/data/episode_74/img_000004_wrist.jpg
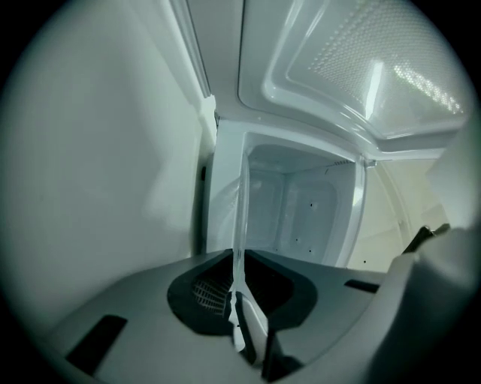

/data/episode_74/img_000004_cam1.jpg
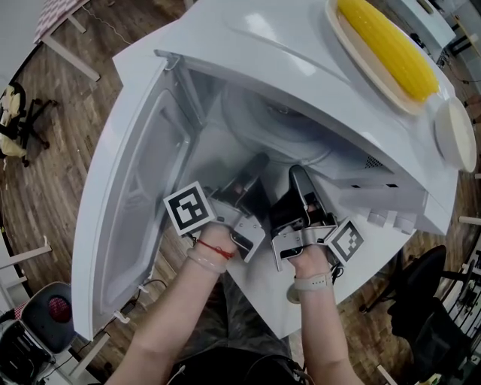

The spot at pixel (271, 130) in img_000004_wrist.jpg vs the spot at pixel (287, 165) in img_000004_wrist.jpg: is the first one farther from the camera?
No.
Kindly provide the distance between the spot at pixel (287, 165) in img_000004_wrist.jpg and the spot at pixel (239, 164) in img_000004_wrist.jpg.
Around 8.8 in.
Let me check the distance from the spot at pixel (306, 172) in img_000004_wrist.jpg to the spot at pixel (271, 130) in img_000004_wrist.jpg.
Around 8.5 in.
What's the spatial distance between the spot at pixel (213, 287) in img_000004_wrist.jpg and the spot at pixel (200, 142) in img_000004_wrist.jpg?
Around 5.3 in.
